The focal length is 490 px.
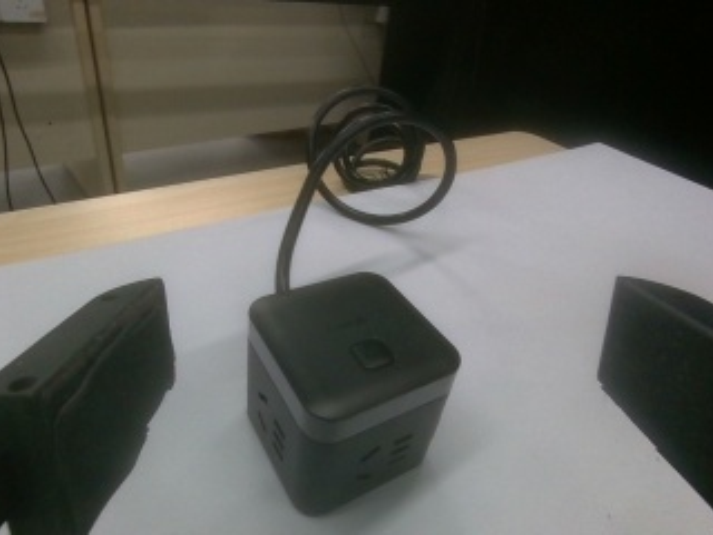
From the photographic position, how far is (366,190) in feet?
1.318

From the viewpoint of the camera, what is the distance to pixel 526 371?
0.810 ft

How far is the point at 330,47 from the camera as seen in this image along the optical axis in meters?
1.514

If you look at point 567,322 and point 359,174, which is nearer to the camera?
point 567,322

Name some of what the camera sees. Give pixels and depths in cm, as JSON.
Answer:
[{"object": "cube", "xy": [350, 386], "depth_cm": 14.8}]

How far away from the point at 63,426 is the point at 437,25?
142.7 cm

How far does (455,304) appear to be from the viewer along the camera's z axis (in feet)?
0.929

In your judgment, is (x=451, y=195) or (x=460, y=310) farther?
(x=451, y=195)

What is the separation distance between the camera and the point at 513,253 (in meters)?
0.339

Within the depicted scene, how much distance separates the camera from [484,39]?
1.259 m

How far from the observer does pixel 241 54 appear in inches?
53.70

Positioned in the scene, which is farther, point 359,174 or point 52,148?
point 52,148

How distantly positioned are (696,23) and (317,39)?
1.019 metres

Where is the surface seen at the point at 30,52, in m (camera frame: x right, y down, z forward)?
(-0.748, -0.493, 1.072)

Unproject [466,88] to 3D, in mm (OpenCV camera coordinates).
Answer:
(299, -490, 1329)

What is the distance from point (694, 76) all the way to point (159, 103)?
120.8 centimetres

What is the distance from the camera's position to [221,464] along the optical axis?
18.2cm
